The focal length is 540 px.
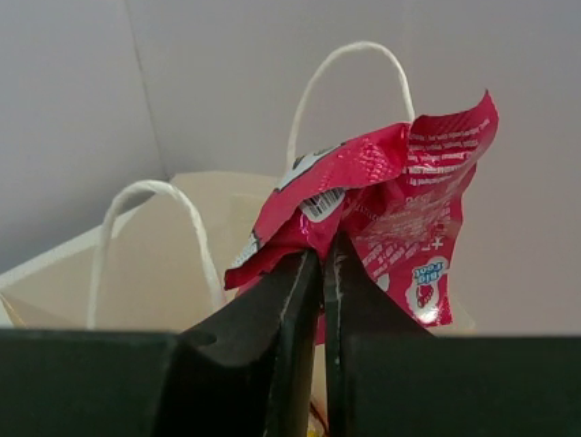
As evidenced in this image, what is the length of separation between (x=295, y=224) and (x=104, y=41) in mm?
592

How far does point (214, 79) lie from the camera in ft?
1.873

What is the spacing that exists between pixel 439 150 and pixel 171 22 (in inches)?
20.28

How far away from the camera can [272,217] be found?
12.2cm

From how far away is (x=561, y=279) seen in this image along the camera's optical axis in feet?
1.147

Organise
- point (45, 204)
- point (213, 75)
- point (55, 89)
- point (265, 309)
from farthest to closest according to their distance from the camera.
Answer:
1. point (45, 204)
2. point (55, 89)
3. point (213, 75)
4. point (265, 309)

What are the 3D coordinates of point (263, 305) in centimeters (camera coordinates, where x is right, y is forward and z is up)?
(-0.4, 9.3, -1.5)

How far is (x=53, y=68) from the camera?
0.609 metres

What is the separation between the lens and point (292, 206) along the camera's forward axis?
0.119 m

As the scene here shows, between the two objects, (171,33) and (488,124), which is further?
(171,33)

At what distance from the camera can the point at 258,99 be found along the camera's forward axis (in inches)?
20.98

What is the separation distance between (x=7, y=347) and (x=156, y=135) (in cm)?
73.5

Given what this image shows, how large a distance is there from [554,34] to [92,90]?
0.536 meters

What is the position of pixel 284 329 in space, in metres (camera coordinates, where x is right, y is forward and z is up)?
(-0.001, 0.086, -0.017)

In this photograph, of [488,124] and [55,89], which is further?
[55,89]

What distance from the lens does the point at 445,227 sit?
151mm

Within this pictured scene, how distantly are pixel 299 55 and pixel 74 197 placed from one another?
0.394 meters

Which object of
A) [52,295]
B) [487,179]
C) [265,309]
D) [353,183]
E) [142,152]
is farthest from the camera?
[142,152]

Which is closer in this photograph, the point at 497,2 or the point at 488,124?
the point at 488,124

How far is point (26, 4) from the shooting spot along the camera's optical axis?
1.834 ft

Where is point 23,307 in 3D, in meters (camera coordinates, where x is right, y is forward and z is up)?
(-0.116, 0.249, -0.039)

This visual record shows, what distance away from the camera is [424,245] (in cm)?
15.0

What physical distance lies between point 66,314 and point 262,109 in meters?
0.330
